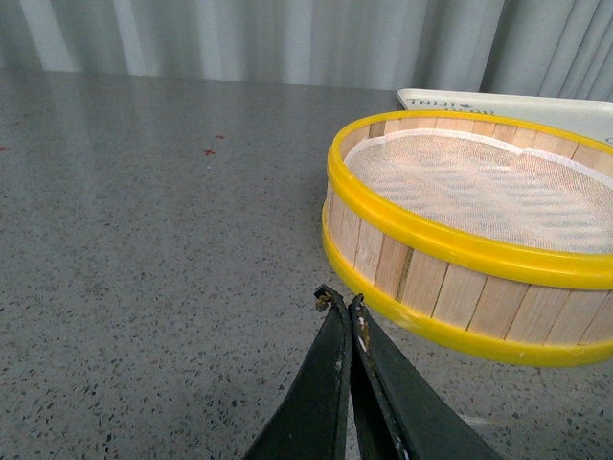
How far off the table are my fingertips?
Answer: The tips are 0.082 metres up.
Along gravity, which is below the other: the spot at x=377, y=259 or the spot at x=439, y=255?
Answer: The spot at x=377, y=259 is lower.
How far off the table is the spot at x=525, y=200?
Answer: It's 0.028 metres up.
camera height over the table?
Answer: It's 0.155 metres up.
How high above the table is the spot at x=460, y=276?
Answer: It's 0.046 metres up.
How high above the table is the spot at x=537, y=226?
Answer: Its height is 0.028 metres.
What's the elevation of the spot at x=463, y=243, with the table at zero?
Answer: Its height is 0.062 metres.
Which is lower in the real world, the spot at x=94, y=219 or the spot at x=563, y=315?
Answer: The spot at x=94, y=219 is lower.
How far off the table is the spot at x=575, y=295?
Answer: Its height is 0.047 metres.
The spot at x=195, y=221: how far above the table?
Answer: It's 0.000 metres up.
